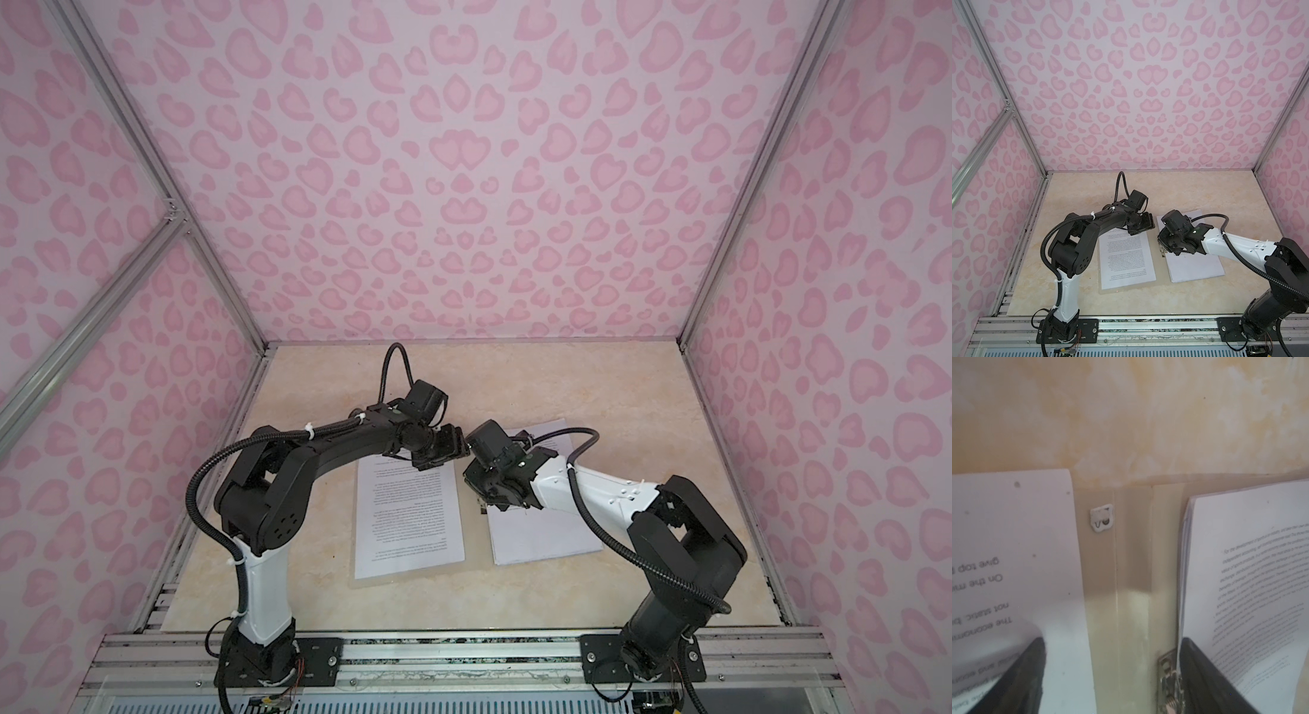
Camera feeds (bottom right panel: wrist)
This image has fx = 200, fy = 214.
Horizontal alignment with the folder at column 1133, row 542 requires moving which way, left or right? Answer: Right
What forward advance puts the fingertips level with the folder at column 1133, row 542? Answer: Approx. 32 millimetres
